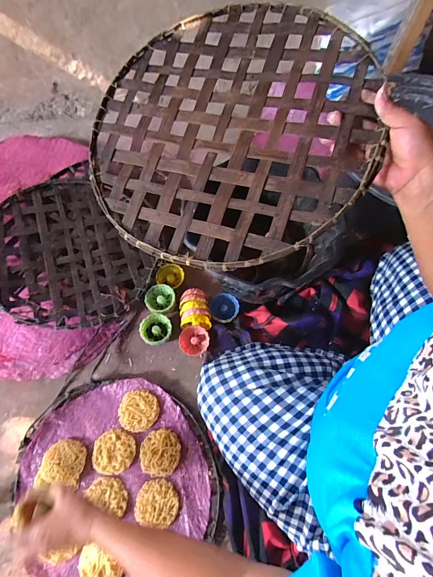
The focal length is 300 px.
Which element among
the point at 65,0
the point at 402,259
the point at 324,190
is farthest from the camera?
the point at 65,0

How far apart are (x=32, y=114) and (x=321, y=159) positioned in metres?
0.918

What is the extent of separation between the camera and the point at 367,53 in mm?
382

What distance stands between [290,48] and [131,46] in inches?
23.34

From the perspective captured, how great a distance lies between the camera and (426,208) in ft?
1.155

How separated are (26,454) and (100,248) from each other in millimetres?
432

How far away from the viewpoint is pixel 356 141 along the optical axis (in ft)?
1.178

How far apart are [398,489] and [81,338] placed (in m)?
0.602

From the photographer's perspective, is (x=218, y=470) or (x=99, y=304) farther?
(x=99, y=304)

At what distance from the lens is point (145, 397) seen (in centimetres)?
59.2

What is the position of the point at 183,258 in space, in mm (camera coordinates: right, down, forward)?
(-37, -33, 360)

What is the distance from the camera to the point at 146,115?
44.8cm

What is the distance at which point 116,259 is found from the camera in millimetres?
690

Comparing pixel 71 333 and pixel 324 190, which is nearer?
pixel 324 190

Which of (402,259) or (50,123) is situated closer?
(402,259)

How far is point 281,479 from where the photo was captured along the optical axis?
416 millimetres

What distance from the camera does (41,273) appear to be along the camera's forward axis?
0.650 meters

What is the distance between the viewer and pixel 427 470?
0.180 m

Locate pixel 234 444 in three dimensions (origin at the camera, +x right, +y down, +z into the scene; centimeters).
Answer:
(2.8, 24.3, 44.9)

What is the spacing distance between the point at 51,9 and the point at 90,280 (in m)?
0.625

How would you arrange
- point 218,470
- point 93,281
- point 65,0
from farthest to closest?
point 65,0 > point 93,281 > point 218,470

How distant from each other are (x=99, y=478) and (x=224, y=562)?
1.023ft

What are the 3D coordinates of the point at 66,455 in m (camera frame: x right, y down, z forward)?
(-0.273, 0.308, 0.542)
